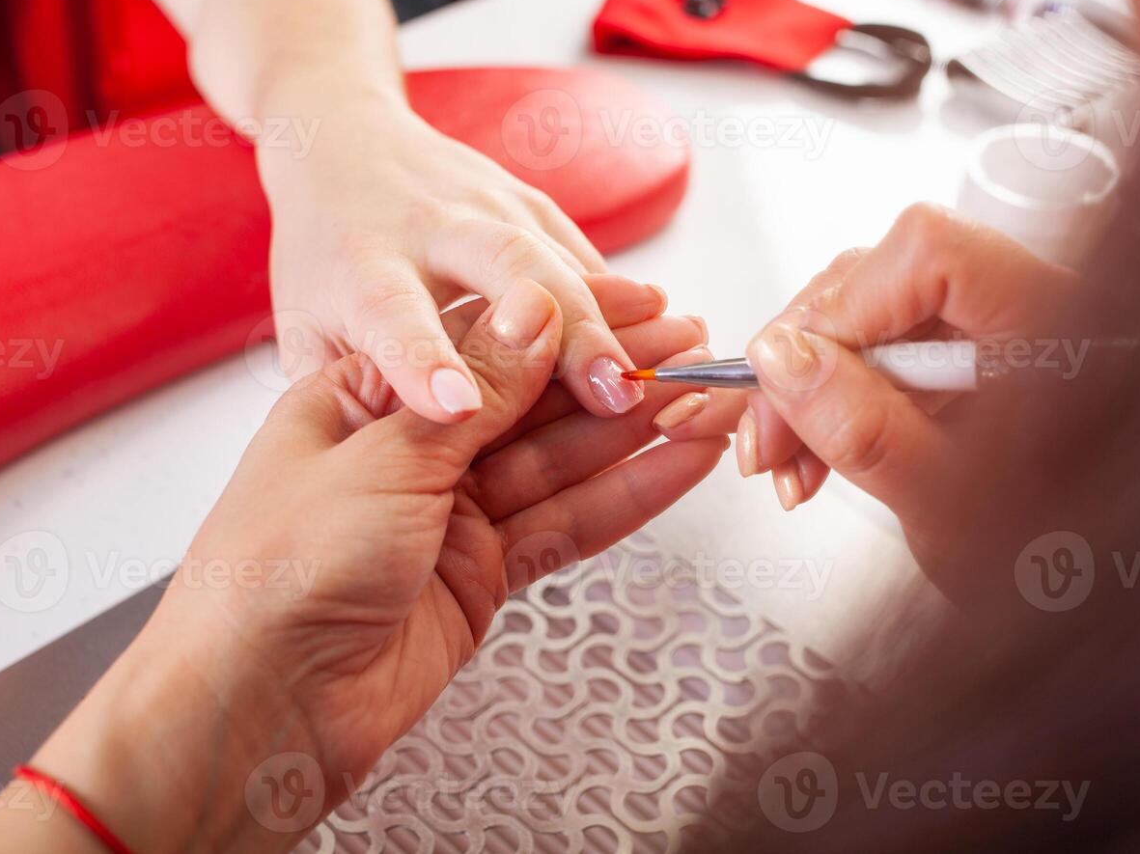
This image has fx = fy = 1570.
How wide is the dark scissors handle near x=878, y=47 from the gripper's point of view, in cm? 4.3 centimeters.
Estimate the physical length of the dark scissors handle near x=878, y=47 from the picture. Report lengths in cm. 7.9 centimeters.
Which one is deeper in the image, the dark scissors handle near x=878, y=47 or the nail art brush near x=883, y=359? The dark scissors handle.
How far away does the red pouch near x=747, y=23 sit from the point where this was shot, in cm? 92.9 centimeters.
